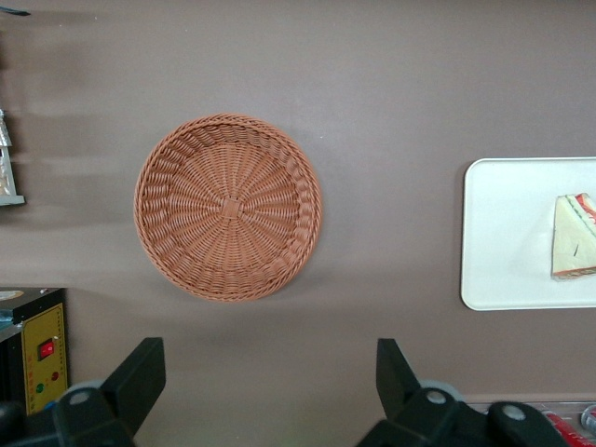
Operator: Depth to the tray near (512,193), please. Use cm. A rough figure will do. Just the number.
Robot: 62
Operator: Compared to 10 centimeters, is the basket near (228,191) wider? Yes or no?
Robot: Yes.
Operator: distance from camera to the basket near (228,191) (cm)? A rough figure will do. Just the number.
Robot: 60
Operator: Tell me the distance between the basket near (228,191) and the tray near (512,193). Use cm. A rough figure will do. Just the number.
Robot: 48
